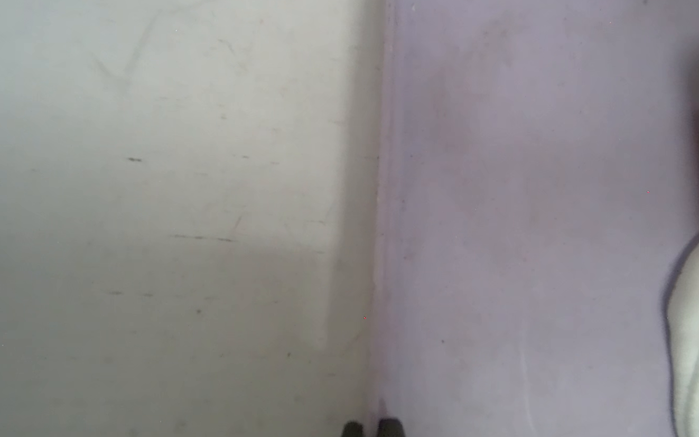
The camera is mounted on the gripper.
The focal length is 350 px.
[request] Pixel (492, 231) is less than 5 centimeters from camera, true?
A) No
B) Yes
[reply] A
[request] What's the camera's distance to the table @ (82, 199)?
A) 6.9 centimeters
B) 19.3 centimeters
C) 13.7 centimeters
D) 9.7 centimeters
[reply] D
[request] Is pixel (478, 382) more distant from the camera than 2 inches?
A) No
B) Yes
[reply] B
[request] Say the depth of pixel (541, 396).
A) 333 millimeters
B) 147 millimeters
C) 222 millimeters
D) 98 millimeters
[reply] D
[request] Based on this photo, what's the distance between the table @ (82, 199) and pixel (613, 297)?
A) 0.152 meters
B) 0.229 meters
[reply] A
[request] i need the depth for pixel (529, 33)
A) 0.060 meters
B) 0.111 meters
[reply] B
